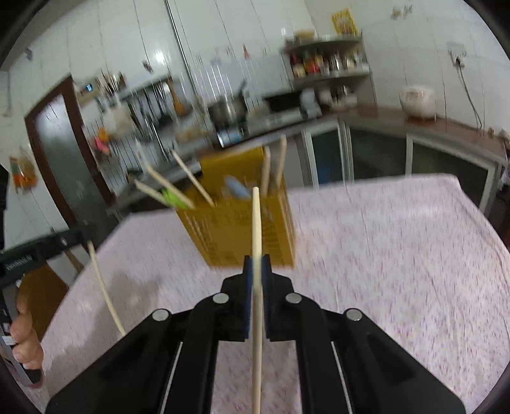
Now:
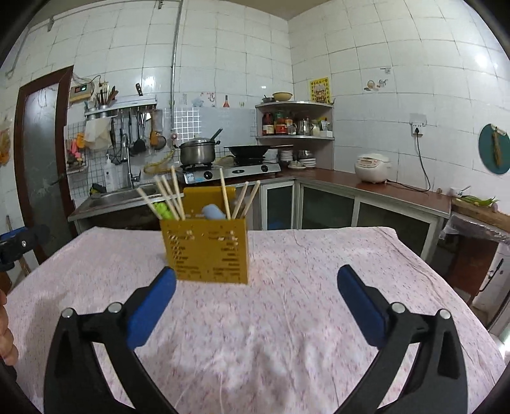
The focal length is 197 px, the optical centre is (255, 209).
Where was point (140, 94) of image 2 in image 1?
[150, 70]
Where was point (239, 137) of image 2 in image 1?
[270, 83]
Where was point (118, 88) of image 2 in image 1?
[124, 72]
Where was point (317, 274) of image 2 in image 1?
[378, 247]
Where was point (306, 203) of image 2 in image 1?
[355, 143]
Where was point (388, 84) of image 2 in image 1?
[414, 10]
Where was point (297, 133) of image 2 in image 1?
[331, 69]
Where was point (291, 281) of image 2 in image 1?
[346, 259]
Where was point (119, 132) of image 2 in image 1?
[140, 113]
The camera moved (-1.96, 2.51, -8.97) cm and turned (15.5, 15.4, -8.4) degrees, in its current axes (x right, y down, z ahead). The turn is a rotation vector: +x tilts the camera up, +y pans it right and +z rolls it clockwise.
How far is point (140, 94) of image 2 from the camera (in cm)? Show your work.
Same point in image 1: (150, 70)
Lens distortion: too large to triangulate
Estimated depth ≈ 112.6 cm
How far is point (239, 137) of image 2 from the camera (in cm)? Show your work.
Same point in image 1: (270, 83)
Lens distortion: too large to triangulate
Estimated depth ≈ 173.3 cm
